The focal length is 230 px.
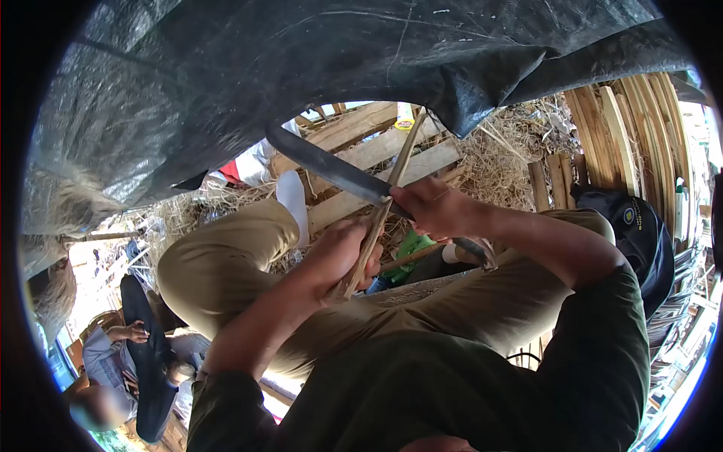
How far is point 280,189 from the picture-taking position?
2.454ft

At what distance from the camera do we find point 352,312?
1.400 ft

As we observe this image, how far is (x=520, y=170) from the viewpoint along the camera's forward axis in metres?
1.005

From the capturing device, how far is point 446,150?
732 mm

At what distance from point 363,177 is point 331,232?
96 mm

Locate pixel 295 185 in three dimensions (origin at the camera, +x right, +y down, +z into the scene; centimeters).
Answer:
(-27.3, -13.0, 74.0)

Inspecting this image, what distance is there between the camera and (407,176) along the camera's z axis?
75.5 cm

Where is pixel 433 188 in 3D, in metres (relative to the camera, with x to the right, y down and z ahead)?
(0.070, -0.044, 0.279)

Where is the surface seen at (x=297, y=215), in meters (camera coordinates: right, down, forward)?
(-0.256, -0.026, 0.722)

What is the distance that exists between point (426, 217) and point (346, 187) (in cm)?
11.5

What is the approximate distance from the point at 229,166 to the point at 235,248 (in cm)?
38.0

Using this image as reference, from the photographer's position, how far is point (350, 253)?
245 millimetres

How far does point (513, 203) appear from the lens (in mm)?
1069

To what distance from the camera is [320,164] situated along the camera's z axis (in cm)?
31.0

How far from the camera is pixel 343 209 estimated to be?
0.761 metres

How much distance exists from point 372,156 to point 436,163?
8.48 inches

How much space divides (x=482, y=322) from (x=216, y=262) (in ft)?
1.553
